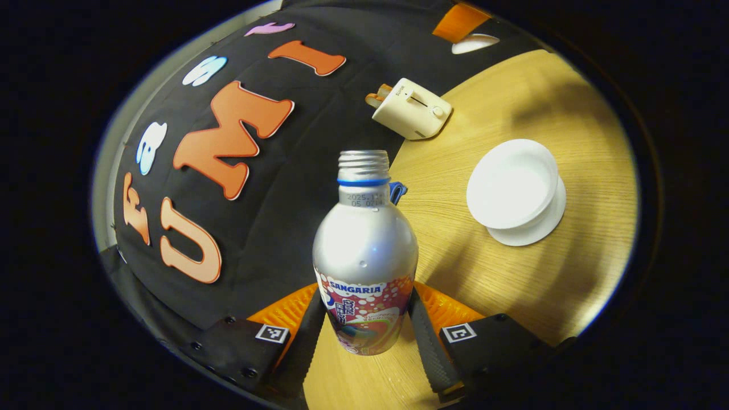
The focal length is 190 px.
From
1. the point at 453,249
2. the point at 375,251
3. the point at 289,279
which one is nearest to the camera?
the point at 375,251

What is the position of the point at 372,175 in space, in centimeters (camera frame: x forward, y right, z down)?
(8.8, 0.5, -1.8)

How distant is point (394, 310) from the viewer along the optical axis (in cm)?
9.8

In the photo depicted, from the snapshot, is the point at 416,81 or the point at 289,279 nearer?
the point at 416,81

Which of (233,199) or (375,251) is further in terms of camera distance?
(233,199)

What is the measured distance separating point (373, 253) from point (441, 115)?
0.403 m

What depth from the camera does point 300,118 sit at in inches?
17.85

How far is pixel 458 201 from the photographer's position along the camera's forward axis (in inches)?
8.86

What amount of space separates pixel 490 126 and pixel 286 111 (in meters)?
0.513

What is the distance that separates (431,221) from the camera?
258mm

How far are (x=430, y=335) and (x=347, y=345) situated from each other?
0.295ft

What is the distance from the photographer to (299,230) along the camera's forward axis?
517mm

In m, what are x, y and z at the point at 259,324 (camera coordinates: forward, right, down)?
(0.063, -0.053, 0.068)

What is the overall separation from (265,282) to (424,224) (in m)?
0.549

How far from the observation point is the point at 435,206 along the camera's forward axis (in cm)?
26.8

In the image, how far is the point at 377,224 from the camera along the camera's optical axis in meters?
0.090

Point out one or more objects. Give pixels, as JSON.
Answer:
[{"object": "open teacup", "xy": [511, 183]}]

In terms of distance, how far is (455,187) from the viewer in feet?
0.807
